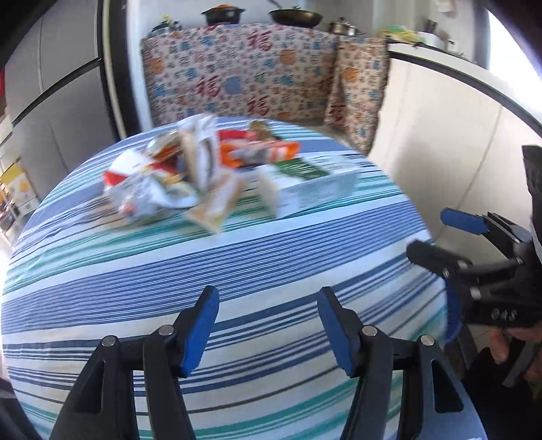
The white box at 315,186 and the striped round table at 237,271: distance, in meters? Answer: 0.107m.
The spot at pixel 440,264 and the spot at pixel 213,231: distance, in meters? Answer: 0.190m.
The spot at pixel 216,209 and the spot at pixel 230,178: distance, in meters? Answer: 0.046m.
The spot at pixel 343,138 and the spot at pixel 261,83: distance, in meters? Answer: 0.546m.
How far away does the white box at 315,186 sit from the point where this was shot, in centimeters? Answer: 19.1cm.
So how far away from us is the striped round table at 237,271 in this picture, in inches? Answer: 6.1in.
